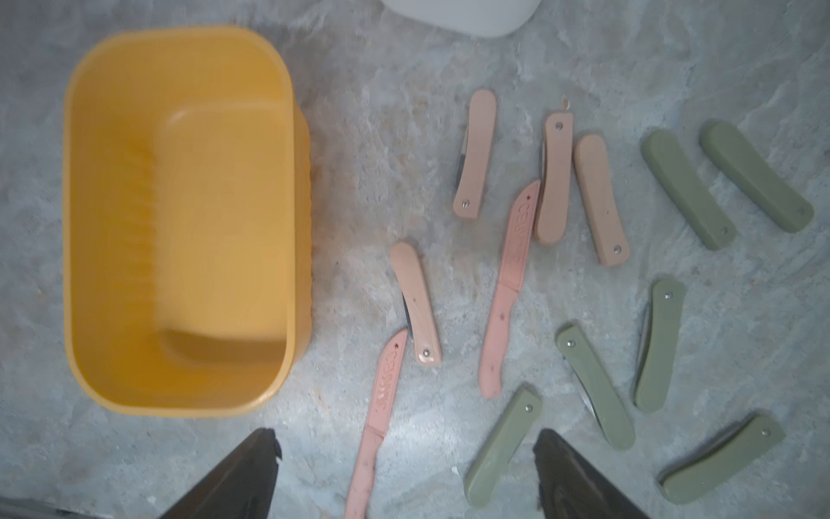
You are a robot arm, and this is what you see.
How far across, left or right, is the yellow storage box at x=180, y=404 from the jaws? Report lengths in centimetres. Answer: Maybe 16.3 cm to the left.
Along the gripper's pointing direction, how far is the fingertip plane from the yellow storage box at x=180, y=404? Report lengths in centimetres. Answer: 8.4 cm or so.
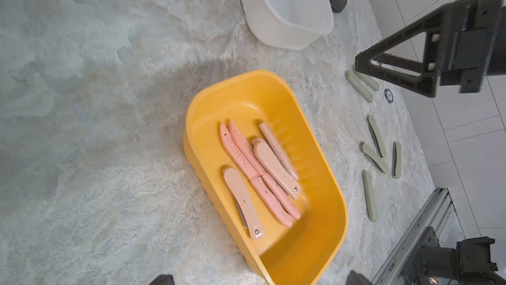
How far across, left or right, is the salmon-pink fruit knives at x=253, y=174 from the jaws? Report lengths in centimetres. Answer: Maybe 1.5 cm to the left.
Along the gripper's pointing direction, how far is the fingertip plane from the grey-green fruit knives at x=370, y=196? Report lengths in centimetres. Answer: 29.4 cm or so.
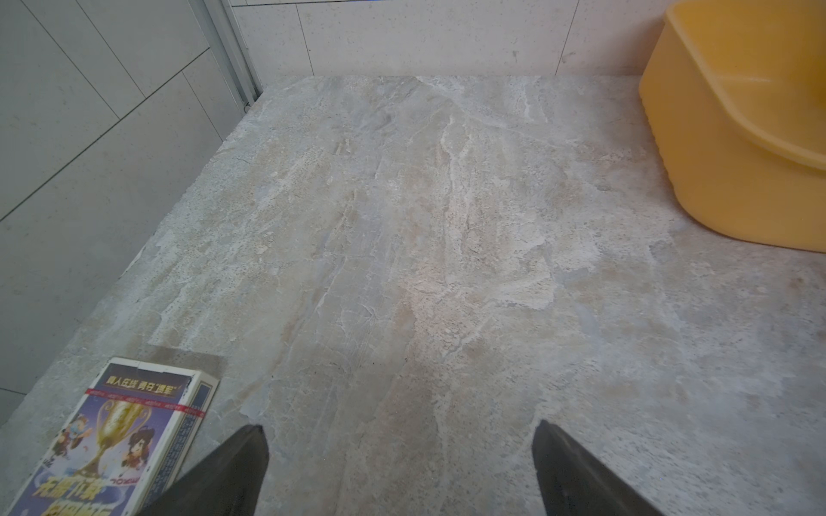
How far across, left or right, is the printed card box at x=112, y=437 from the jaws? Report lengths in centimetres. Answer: Maybe 13.9 cm to the left.
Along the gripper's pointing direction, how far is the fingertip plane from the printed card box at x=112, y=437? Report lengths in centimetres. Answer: 2.7 cm or so.
